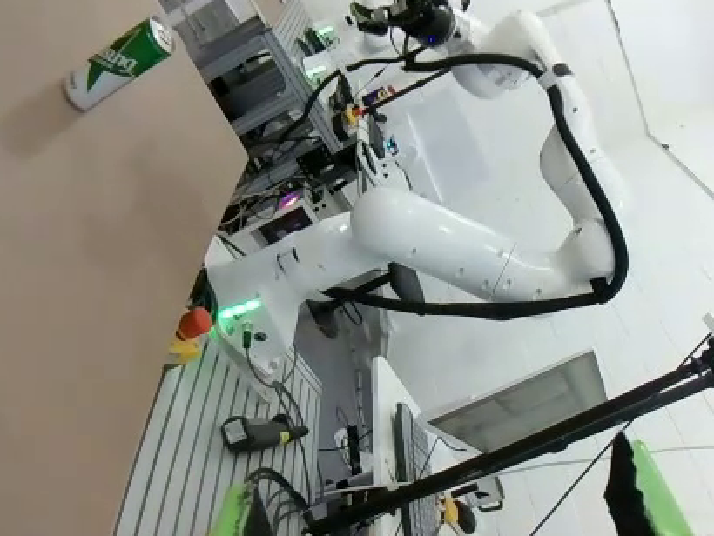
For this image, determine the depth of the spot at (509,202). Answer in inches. 167.4
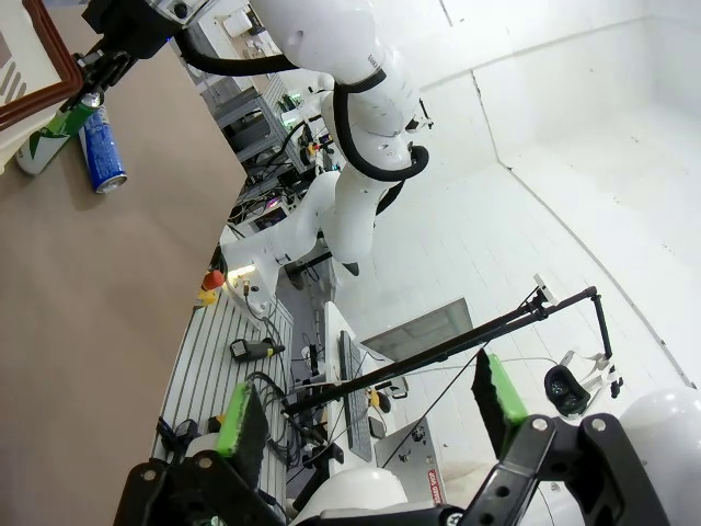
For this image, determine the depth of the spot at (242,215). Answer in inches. 114.9
